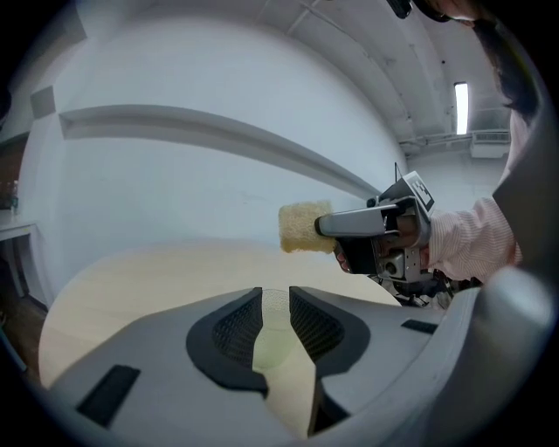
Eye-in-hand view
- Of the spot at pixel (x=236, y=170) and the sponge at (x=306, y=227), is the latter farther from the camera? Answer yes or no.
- no
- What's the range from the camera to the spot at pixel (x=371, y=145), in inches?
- 52.5 inches
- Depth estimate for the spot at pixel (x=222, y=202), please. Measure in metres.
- 0.746 metres
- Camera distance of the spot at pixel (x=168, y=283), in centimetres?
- 25.4 centimetres
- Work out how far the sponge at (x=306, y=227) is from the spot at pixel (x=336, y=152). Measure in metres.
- 1.147 metres
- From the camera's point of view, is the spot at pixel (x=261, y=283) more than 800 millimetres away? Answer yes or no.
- no
